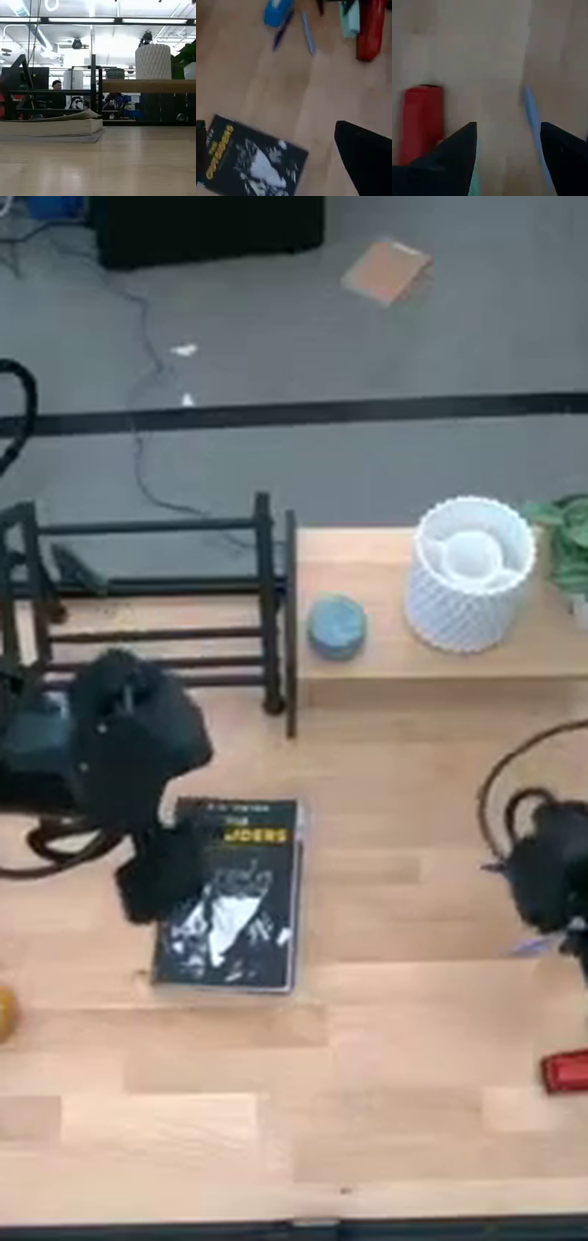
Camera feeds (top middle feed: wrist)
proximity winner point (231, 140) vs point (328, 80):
point (231, 140)
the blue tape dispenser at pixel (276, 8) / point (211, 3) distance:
19.9 cm
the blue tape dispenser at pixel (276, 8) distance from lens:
52.6 cm
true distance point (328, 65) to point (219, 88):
27.6 cm
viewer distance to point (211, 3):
56.7 cm
